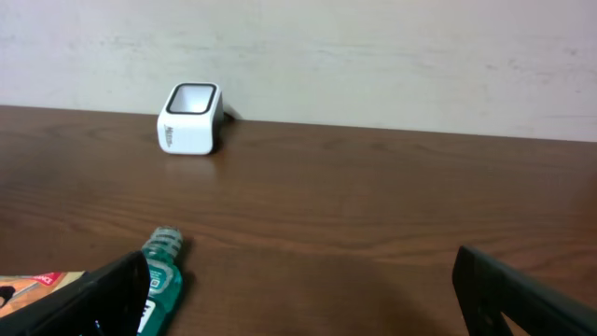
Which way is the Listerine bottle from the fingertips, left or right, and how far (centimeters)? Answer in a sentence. The lateral move that lines the hand up with the Listerine bottle is 12.6 centimetres to the left.
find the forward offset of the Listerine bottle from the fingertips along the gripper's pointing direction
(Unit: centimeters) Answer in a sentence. In the gripper's forward direction, the gap from the tips to the Listerine bottle measures 15.1 centimetres.
